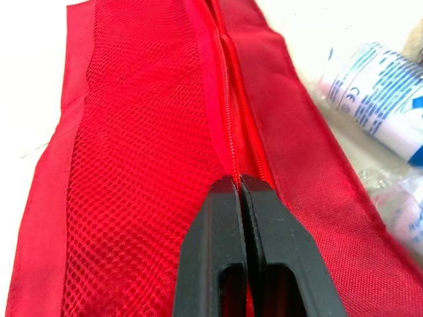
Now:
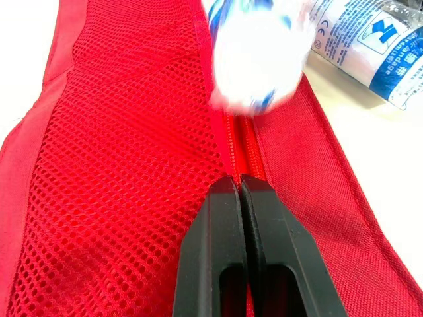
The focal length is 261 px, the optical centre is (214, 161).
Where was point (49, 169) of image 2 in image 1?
[86, 192]
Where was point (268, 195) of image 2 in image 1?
on the gripper
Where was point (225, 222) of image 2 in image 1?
on the gripper
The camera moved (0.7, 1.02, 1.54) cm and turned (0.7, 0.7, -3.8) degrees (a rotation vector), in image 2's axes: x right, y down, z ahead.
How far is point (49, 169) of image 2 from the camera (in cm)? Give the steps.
Same point in image 1: (86, 192)
Lens distortion: small
Without the rotation = (86, 192) rotated by (-0.7, -0.7, 3.8) degrees = (80, 187)
Shift in x = 80 − 49 = 31 px
Pixels from centre = 80 − 214 = -134 px
Depth = (focal length × move right − pixels from centre × move ahead) / shift = (261 × 0.7 − (-134) × 1.54) / 31 = (182.7 − (-206.36)) / 31 = 389.06 / 31 = 12.6 cm
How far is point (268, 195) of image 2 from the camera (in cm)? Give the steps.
Same point in image 1: it moves with the camera, so can't triangulate
Depth ≈ 7.4 cm
